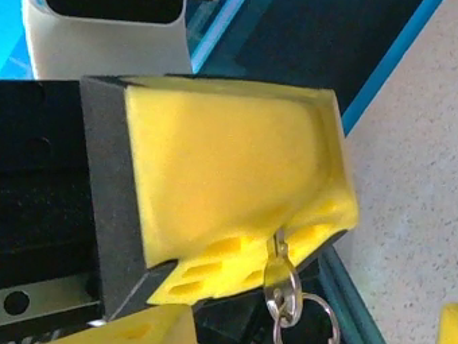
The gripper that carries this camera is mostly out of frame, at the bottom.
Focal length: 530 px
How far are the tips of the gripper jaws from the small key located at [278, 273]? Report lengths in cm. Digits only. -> 1.7
